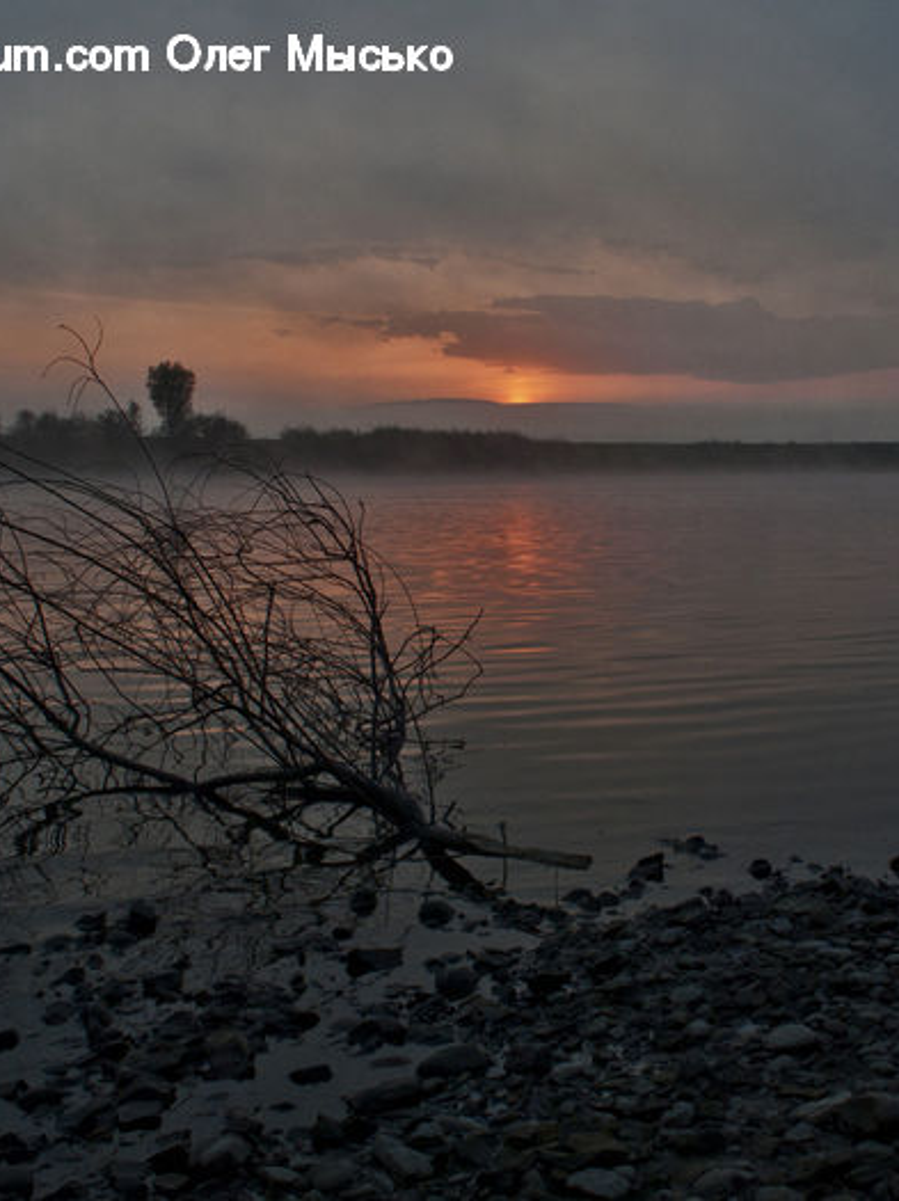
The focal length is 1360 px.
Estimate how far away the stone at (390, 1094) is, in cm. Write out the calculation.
Edges: (347, 1106), (426, 1086)
Real size ≈ 32.3 cm
Size in pixels = √((426 − 347)² + (1106 − 1086)²) = 81 px
Depth = focal length × real size ÷ size in pixels = 1360 × 32.3 ÷ 81 = 542.3 cm
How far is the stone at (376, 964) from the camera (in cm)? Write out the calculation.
Edges: (343, 964), (403, 956)
Real size ≈ 32.4 cm
Size in pixels = √((403 − 343)² + (964 − 956)²) = 61 px
Depth = focal length × real size ÷ size in pixels = 1360 × 32.4 ÷ 61 = 722.4 cm
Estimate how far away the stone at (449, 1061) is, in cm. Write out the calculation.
Edges: (416, 1069), (490, 1057)
Real size ≈ 31.5 cm
Size in pixels = √((490 − 416)² + (1069 − 1057)²) = 75 px
Depth = focal length × real size ÷ size in pixels = 1360 × 31.5 ÷ 75 = 571.2 cm
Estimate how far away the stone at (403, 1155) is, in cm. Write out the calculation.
Edges: (372, 1144), (433, 1175)
Real size ≈ 24.1 cm
Size in pixels = √((433 − 372)² + (1175 − 1144)²) = 68 px
Depth = focal length × real size ÷ size in pixels = 1360 × 24.1 ÷ 68 = 482.0 cm
